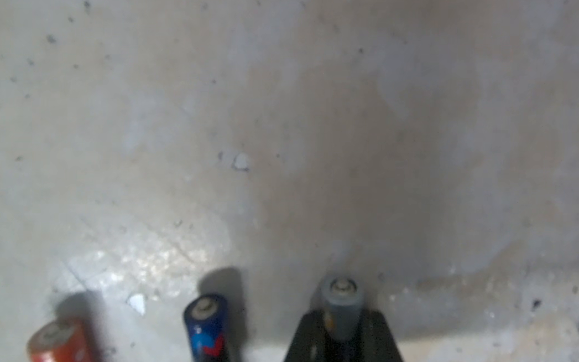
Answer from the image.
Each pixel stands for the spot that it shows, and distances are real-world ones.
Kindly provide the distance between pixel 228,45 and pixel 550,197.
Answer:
8.2 cm.
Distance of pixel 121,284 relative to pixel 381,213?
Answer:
6.4 cm.
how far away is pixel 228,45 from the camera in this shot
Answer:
7.6 cm.
